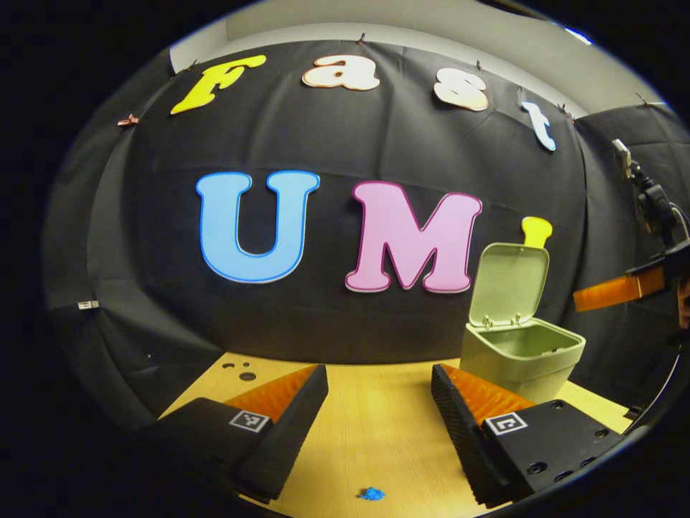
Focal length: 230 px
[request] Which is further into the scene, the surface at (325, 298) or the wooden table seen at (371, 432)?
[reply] the surface at (325, 298)
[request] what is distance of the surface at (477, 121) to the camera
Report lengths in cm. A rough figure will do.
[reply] 52 centimetres
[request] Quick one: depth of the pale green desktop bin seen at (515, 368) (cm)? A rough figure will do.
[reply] 23 centimetres
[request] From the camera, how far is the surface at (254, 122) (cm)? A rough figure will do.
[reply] 51 centimetres
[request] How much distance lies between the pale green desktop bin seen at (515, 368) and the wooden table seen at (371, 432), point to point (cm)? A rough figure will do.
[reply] 34 centimetres
